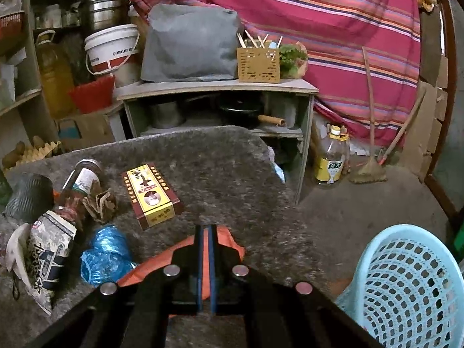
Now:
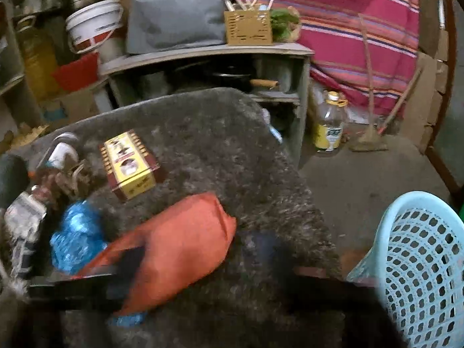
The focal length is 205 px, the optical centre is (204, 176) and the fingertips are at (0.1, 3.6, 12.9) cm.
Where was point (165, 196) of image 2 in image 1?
[184, 226]
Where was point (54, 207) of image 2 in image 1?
[80, 227]
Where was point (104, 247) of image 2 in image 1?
[133, 267]
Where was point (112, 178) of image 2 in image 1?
[137, 207]
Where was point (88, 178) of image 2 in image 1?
[114, 205]
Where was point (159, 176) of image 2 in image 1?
[178, 208]
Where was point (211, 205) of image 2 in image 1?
[224, 236]
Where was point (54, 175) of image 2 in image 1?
[81, 199]
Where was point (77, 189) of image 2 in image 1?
[102, 213]
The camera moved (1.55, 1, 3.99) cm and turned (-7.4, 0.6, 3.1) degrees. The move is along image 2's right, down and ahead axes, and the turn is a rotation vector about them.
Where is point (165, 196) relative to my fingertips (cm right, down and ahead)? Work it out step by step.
Match in image 1: (184, 226)
Lens distortion: small
Without the rotation = (184, 226) rotated by (7.4, -0.6, -3.1) degrees = (184, 200)
Shift in x = 184 - 165 = 19 px
Pixels from centre = 184 - 204 = -20 px
Depth = (focal length × move right - pixels from centre × move ahead) / shift = (205 × 1.55 - (-20) × 3.99) / 19 = (317.75 - (-79.8)) / 19 = 397.55 / 19 = 20.9 cm
Right of the camera = (x - centre x) × depth / focal length = (165 - 204) × 20.9 / 205 = -4.0 cm
Down from the camera = (y - centre y) × depth / focal length = (196 - 176) × 20.9 / 205 = 2.0 cm
Offset = (right, down, depth) - fingertips = (-4.0, 2.0, 20.9) - (0.1, 3.6, 12.9) = (-4.1, -1.6, 8.0) cm
Between the fingers? no
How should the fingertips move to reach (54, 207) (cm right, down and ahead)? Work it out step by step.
Match in image 1: (80, 227)
Lens distortion: too large to triangulate
Estimated depth ≈ 19.5 cm
Right of the camera ≈ -17.9 cm
Down from the camera ≈ 3.7 cm
Offset = (right, down, depth) - fingertips = (-17.9, 3.7, 19.5) - (0.1, 3.6, 12.9) = (-18.0, 0.1, 6.6) cm
Between the fingers? no
